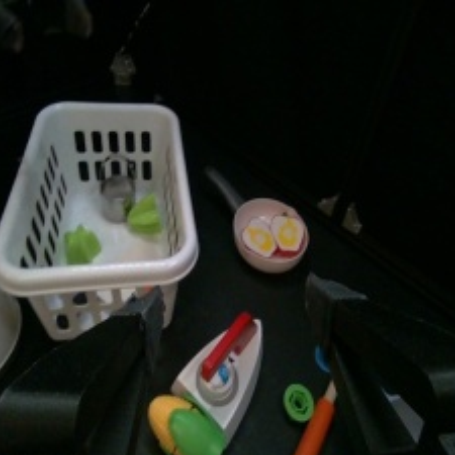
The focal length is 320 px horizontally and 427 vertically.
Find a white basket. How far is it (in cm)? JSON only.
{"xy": [85, 203], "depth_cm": 53.3}
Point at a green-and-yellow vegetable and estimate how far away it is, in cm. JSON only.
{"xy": [195, 431], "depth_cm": 28.9}
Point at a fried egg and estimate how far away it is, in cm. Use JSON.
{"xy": [269, 231], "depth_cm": 50.9}
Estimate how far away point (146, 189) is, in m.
0.561
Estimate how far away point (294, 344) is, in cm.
41.1
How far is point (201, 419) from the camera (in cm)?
30.2
